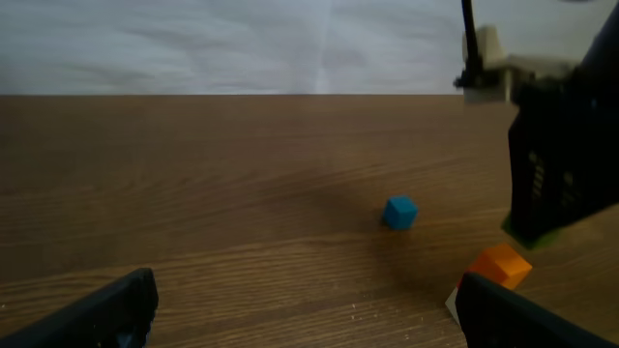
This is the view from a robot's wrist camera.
The width of the blue cube is 3.9 centimeters.
